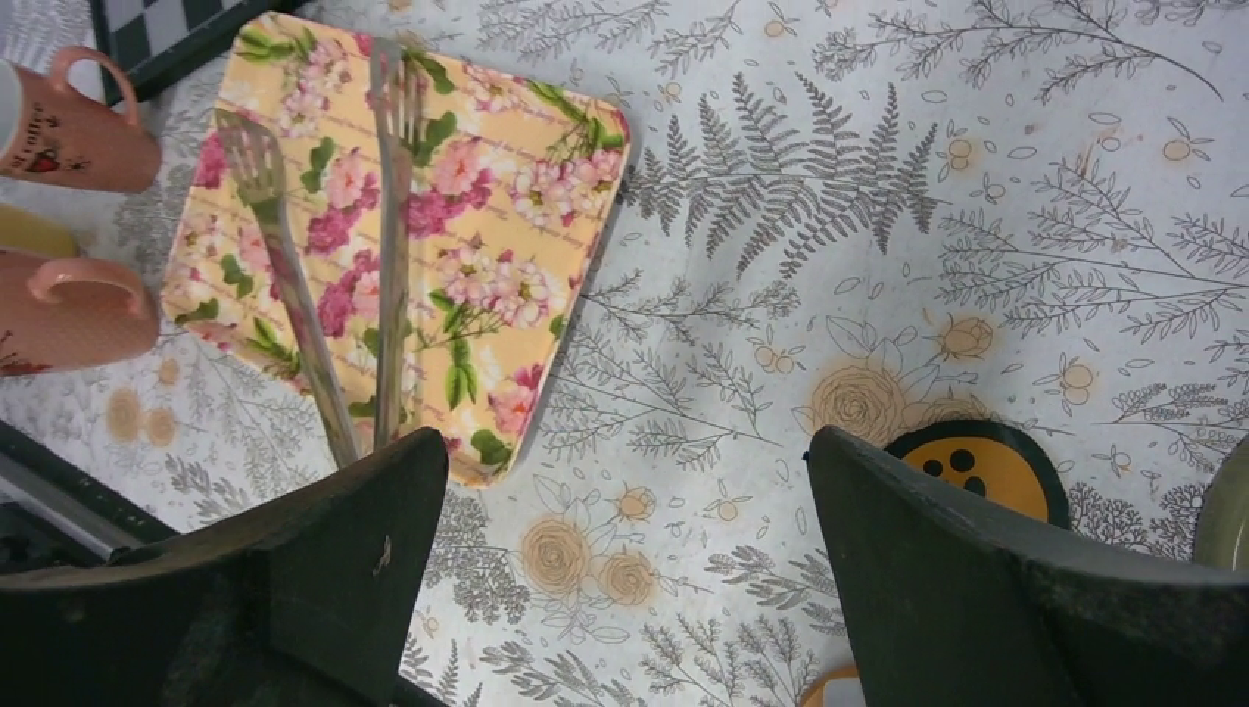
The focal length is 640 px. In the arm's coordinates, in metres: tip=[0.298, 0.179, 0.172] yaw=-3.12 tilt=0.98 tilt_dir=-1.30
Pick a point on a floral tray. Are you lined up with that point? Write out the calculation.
Floral tray: at (526, 143)
Spot straight below the gripper: (754, 416)
Gap right in the picture ≈ -0.120 m
Gap up in the picture ≈ 0.150 m
Picture right, in the arm's axes = (cos(yaw), sin(yaw)) = (cos(-3.12), sin(-3.12)) = (-1.000, -0.022)
Picture up, in the arm's axes = (-sin(yaw), cos(yaw)) = (0.022, -1.000)
Move = gap right × picture right + gap up × picture up = -0.120 × (-1.000, -0.022) + 0.150 × (0.022, -1.000) = (0.123, -0.147) m
New position = tip + move = (0.298, 0.179) + (0.123, -0.147) = (0.421, 0.032) m
Length of the move = √(0.123² + (-0.147)²) = 0.192 m
Lined up (within 0.02 m)? 0.192 ≥ 0.02, so no
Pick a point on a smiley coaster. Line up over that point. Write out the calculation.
Smiley coaster: at (974, 452)
Spot straight below the gripper: (754, 416)
Gap right in the picture ≈ 0.095 m
Gap up in the picture ≈ -0.016 m
Picture right, in the arm's axes = (cos(yaw), sin(yaw)) = (cos(-3.12), sin(-3.12)) = (-1.000, -0.022)
Picture up, in the arm's axes = (-sin(yaw), cos(yaw)) = (0.022, -1.000)
Move = gap right × picture right + gap up × picture up = 0.095 × (-1.000, -0.022) + (-0.016) × (0.022, -1.000) = (-0.095, 0.014) m
New position = tip + move = (0.298, 0.179) + (-0.095, 0.014) = (0.203, 0.193) m
Length of the move = √((-0.095)² + 0.014²) = 0.096 m
Lined up already (within 0.02 m)? 0.096 ≥ 0.02, so no
